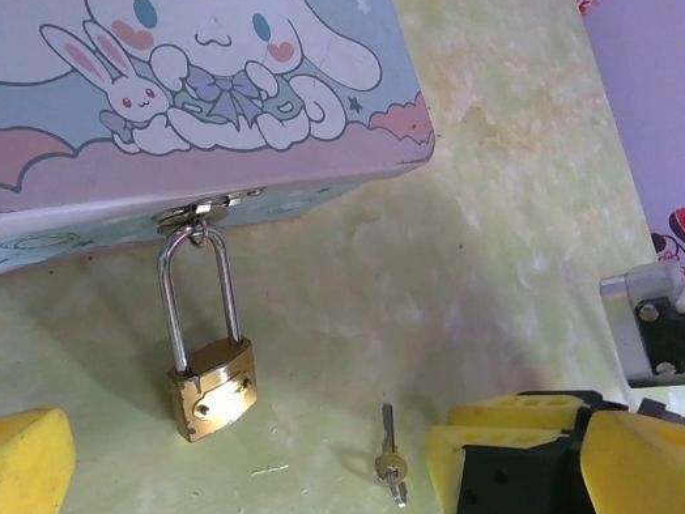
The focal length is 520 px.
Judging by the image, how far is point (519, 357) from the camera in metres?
0.328

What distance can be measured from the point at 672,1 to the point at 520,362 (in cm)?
49.0

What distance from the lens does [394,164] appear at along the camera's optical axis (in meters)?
0.168

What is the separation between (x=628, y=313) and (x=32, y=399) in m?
0.196

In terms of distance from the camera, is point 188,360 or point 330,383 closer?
point 188,360

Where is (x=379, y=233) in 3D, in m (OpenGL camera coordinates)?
(0.019, 0.012, -0.268)

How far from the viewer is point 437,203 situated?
308mm

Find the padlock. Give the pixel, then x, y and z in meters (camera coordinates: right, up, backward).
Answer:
(212,389), at (-0.043, -0.043, -0.167)

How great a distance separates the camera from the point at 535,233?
381 millimetres

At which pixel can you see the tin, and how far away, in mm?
[98,75], 107 mm

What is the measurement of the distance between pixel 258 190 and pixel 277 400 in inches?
3.99

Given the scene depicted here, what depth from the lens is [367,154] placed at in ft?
0.527

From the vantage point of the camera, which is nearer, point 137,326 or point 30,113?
point 30,113

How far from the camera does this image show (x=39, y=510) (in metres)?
0.084

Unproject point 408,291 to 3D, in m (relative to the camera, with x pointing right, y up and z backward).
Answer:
(0.034, -0.018, -0.273)

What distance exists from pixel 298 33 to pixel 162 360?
0.118m

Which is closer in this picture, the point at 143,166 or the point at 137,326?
the point at 143,166

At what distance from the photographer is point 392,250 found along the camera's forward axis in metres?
0.272

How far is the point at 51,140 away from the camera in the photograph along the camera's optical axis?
3.84 inches
